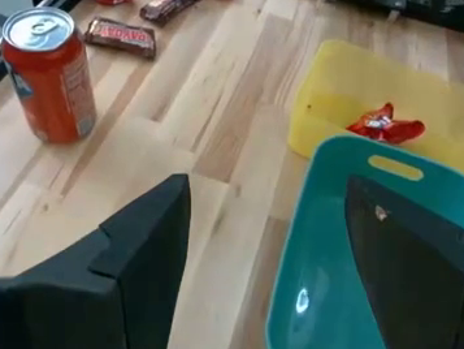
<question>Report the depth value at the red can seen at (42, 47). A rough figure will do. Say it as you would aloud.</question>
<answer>Three hundred twenty-nine millimetres.</answer>
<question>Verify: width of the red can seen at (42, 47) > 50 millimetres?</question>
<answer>Yes.</answer>
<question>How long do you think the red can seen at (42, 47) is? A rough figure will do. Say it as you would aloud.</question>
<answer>One hundred twenty-seven millimetres.</answer>
